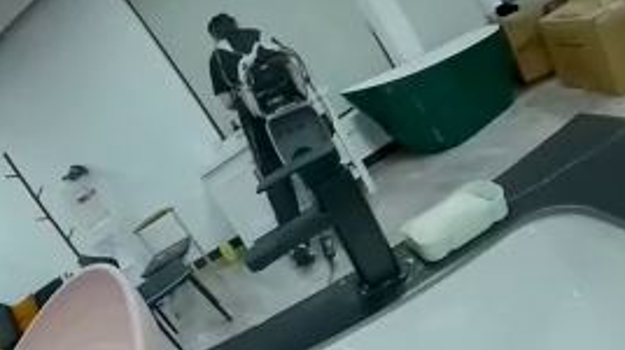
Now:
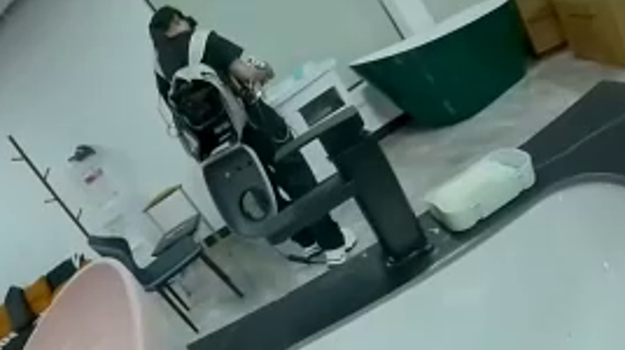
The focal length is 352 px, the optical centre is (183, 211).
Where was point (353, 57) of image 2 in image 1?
[344, 85]
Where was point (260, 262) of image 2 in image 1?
[248, 285]
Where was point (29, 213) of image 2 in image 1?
[20, 230]
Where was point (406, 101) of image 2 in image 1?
[396, 128]
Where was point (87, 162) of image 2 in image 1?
[80, 181]
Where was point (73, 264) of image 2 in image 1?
[62, 281]
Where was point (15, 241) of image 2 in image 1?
[5, 258]
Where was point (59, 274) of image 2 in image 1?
[47, 291]
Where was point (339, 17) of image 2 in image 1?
[332, 45]
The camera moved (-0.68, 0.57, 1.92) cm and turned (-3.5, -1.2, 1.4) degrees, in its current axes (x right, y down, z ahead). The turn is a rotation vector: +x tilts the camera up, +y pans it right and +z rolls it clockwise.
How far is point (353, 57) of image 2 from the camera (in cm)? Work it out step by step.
Same point in image 1: (344, 85)
Lens distortion: too large to triangulate
Depth by eye ~ 252.0 cm
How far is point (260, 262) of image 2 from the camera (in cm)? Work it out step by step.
Same point in image 1: (248, 285)
Lens distortion: small
Without the rotation = (248, 285) rotated by (3.5, 1.2, -1.4) degrees = (256, 261)
Disparity in x = 256 - 260 = -4 px, too small to triangulate
Depth by eye ~ 224.2 cm
